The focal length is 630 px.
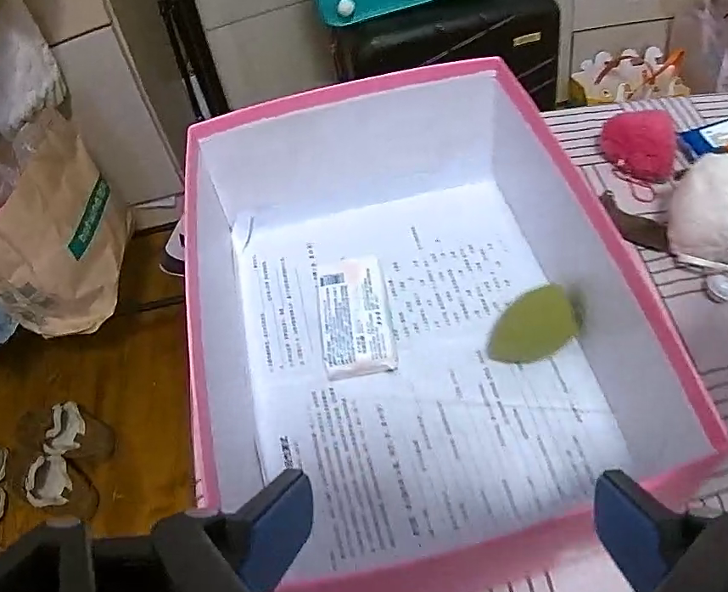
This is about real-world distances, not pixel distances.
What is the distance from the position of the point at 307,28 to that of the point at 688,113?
76.6 cm

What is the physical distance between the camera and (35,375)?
130.5 centimetres

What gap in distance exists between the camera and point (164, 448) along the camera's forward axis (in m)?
1.147

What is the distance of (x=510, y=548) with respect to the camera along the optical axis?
0.739 feet

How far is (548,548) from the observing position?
24.2 cm

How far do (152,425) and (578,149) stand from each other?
38.76 inches

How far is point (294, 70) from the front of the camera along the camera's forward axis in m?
1.134

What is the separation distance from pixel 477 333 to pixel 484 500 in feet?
0.358

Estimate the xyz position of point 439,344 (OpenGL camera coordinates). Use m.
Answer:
(0.047, -0.030, -0.389)

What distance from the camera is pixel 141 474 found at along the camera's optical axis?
1.122 metres

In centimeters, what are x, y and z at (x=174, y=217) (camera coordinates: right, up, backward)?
(-45.4, 19.0, -146.0)

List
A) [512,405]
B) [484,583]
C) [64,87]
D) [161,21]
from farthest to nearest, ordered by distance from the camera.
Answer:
[161,21] > [64,87] > [512,405] > [484,583]

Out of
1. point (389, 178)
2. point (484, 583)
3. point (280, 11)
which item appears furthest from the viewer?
point (280, 11)

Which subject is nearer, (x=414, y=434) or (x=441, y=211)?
(x=414, y=434)

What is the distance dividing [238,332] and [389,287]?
103 millimetres

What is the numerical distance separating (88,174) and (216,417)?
0.989 metres

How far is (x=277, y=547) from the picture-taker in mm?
123

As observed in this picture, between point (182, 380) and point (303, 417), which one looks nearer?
point (303, 417)

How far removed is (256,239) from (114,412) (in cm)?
90.7

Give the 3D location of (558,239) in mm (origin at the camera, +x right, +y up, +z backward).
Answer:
(115, 34, -364)

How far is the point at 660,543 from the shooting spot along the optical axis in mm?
101

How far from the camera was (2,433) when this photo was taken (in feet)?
4.017
